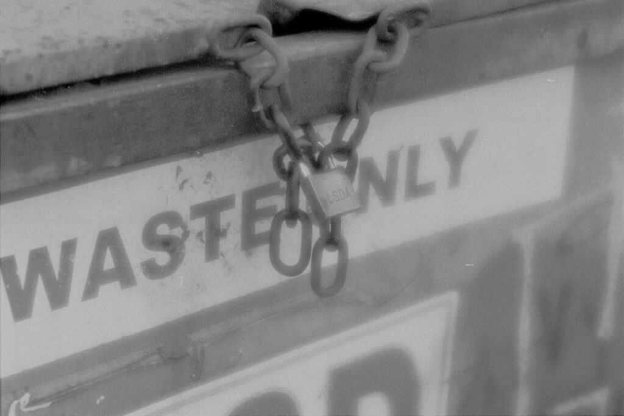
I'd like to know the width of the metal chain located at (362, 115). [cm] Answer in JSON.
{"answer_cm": 2.4}
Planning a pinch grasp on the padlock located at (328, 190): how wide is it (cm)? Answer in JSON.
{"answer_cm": 4.0}
